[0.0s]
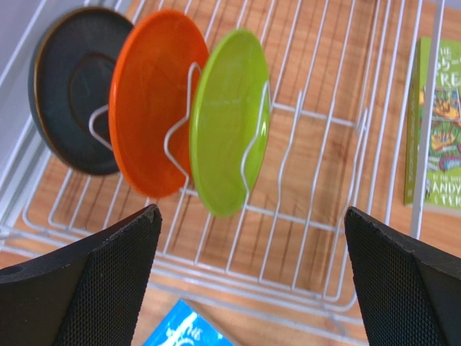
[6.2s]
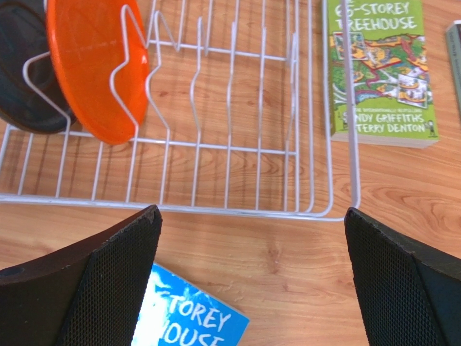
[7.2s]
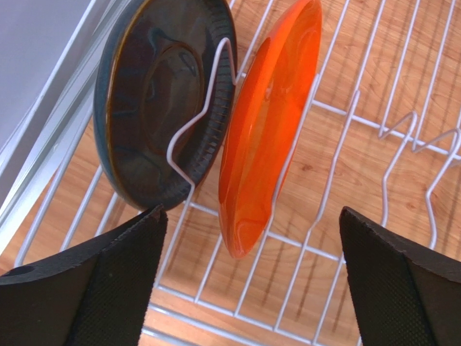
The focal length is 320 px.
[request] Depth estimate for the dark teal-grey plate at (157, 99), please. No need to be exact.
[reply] The depth is 0.17 m.
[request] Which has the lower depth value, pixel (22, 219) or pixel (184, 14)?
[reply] Pixel (184, 14) is closest.
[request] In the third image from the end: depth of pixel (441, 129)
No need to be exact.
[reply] It's roughly 0.32 m from the lens.
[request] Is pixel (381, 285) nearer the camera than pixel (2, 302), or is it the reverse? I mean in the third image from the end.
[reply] Pixel (2, 302) is in front.
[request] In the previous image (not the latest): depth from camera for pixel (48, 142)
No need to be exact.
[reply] Estimated at 0.32 m.
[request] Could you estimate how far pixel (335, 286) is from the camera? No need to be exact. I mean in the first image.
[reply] Estimated at 0.30 m.
